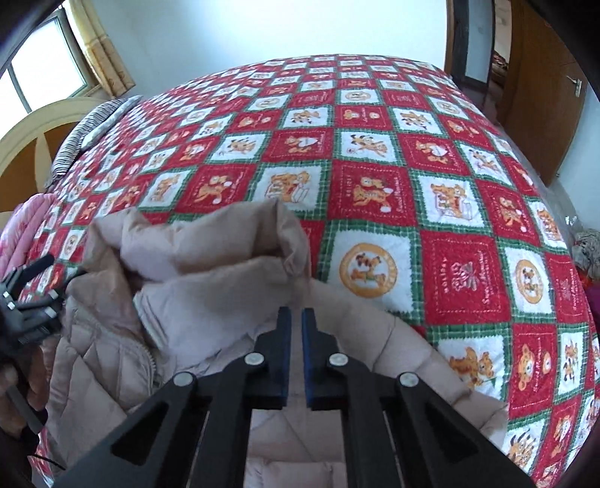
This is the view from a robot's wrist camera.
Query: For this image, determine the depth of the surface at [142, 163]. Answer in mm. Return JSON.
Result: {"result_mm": 393}
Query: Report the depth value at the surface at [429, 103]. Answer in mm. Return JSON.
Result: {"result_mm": 330}
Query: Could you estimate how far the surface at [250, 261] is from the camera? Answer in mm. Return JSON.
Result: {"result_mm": 136}
